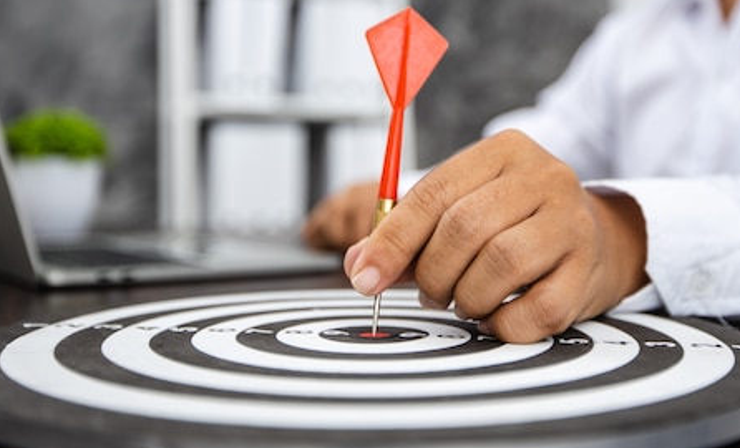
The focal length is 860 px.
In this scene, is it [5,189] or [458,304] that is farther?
[5,189]

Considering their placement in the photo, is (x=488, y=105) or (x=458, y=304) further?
(x=488, y=105)

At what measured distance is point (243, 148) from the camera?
7.96 ft

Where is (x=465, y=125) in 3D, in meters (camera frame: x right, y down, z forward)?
(0.32, -0.34, 2.92)

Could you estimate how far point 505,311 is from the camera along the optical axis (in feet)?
1.56

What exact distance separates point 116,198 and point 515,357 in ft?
7.62

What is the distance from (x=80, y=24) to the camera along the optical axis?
2.49 meters

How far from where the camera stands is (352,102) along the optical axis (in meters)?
2.50

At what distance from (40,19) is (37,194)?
1.25 m

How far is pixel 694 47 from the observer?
139 cm

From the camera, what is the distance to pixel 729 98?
1.25 m

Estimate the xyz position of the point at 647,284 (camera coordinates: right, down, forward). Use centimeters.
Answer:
(21, 5, 64)

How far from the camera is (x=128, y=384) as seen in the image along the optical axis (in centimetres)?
36

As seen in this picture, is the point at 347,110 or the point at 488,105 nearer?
the point at 347,110

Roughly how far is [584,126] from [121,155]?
146cm

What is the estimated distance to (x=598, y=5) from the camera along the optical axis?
3.04 meters

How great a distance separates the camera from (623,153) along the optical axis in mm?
1513

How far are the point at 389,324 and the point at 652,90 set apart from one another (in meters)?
1.07

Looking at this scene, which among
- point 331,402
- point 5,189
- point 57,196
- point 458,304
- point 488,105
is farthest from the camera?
point 488,105

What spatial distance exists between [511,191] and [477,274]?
6 centimetres

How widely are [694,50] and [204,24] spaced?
5.01 feet

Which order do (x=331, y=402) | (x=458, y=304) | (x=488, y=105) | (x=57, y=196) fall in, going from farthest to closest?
(x=488, y=105) → (x=57, y=196) → (x=458, y=304) → (x=331, y=402)

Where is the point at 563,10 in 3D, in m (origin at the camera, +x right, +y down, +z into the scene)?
(0.68, -0.75, 3.01)
